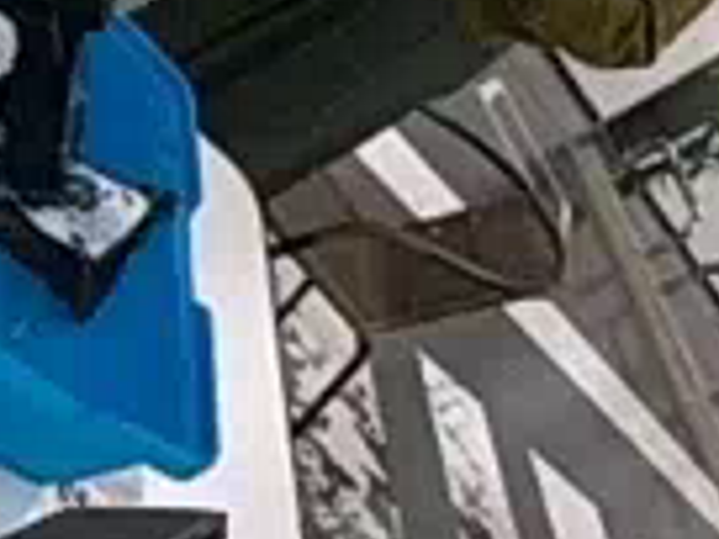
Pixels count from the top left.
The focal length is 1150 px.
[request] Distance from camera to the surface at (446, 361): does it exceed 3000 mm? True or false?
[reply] true
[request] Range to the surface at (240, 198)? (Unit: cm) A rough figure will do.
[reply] I'd say 97 cm.
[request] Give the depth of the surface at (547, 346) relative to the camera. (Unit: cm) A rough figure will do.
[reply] Looks like 509 cm.
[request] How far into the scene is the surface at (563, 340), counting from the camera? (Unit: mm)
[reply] 5478 mm.
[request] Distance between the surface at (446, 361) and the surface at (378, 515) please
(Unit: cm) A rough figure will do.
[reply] About 106 cm apart.
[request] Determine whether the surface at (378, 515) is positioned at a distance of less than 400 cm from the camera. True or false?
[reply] true
